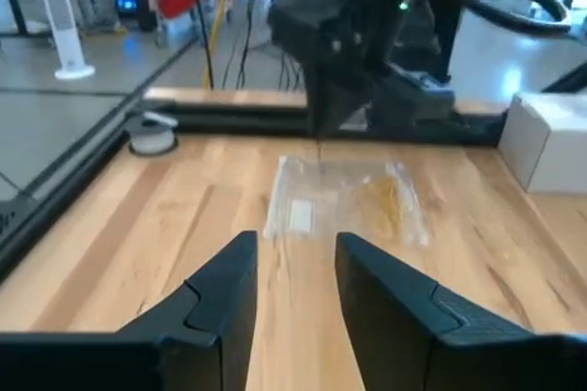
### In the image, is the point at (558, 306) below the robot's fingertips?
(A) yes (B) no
A

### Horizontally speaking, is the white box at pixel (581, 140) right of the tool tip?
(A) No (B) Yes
B

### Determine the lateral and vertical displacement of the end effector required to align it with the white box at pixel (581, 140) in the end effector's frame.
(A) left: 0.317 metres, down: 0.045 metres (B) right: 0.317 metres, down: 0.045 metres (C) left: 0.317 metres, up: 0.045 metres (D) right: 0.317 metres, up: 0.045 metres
B

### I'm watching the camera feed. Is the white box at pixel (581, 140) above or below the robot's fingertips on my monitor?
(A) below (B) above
B

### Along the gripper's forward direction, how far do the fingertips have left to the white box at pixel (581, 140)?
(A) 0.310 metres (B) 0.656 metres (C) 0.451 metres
A

